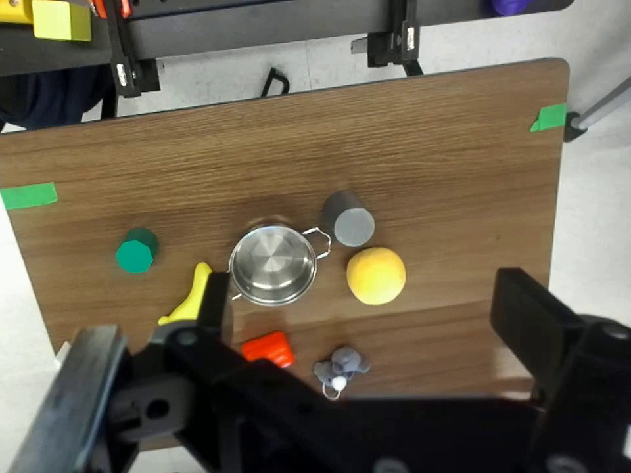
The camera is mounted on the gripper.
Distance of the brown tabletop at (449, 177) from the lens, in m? 0.557 m
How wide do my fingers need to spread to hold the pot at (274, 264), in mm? 102 mm
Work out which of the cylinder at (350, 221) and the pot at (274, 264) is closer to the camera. the cylinder
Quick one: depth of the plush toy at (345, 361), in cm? 60.9 cm
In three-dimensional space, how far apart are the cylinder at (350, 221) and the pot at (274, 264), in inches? 4.9 in
